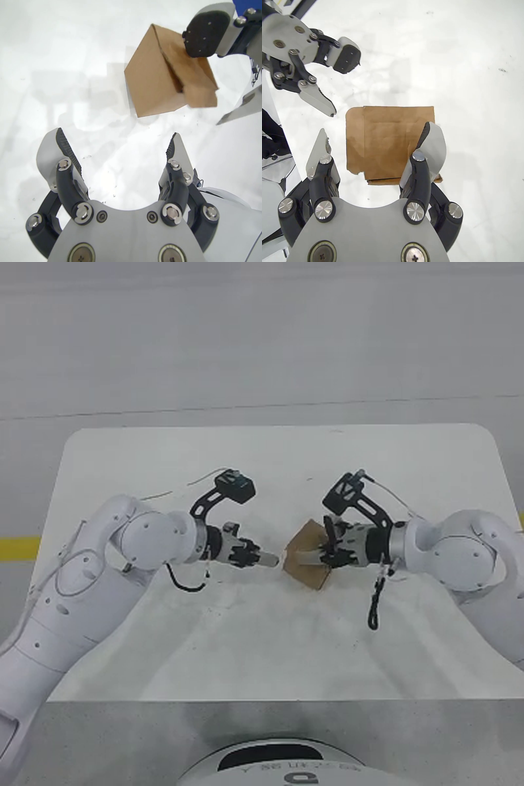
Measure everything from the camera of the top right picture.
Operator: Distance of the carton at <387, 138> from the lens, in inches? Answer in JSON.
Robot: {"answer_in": 4.9}
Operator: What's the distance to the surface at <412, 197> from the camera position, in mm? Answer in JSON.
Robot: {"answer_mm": 67}
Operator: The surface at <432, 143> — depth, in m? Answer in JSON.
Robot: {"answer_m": 0.095}
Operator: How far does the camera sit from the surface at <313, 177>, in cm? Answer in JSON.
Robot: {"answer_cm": 7.4}
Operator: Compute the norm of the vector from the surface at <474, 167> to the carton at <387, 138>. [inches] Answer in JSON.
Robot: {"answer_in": 6.0}
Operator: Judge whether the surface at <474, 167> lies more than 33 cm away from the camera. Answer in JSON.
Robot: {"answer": false}
